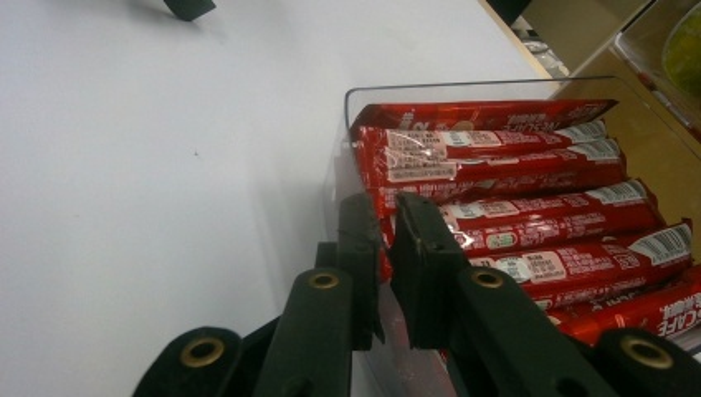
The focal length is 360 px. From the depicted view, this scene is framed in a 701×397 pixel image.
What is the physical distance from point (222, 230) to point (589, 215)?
0.502 feet

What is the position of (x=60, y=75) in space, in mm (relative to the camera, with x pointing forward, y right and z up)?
(162, -132, 56)

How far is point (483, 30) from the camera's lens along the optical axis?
410 mm

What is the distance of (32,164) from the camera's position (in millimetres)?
136

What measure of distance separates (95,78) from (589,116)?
9.75 inches

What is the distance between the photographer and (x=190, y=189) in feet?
0.512

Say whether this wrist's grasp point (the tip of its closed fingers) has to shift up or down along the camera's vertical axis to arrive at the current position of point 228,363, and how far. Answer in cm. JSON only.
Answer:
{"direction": "down", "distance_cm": 1.8}

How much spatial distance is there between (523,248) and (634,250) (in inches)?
1.93

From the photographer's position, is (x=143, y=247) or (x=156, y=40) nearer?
(x=143, y=247)

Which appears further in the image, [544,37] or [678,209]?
[544,37]

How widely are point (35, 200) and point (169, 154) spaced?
5.0 centimetres

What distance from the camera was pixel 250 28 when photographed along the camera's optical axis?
239 mm

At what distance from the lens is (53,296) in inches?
4.54

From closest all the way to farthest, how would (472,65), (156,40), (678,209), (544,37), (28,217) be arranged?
(28,217) → (678,209) → (156,40) → (472,65) → (544,37)

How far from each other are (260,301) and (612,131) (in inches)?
7.73

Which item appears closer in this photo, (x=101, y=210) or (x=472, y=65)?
(x=101, y=210)

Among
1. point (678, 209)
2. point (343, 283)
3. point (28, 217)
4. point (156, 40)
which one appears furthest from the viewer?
point (156, 40)

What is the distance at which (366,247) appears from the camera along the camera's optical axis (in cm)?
7.8

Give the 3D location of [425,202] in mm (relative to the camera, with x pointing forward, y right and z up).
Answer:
(94, 20, -1)

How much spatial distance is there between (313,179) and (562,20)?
160.7 centimetres

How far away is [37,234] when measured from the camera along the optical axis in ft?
0.405

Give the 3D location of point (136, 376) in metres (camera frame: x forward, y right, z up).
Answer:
(0.112, -0.067, -0.056)

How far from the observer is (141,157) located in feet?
0.509

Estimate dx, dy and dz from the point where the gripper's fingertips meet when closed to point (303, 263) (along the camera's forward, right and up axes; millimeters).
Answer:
(45, -29, -22)

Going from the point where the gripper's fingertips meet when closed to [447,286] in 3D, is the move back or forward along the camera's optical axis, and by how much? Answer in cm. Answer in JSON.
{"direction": "back", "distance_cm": 3.7}

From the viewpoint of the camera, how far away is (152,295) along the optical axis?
0.417 ft

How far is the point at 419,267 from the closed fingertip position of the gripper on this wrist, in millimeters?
38
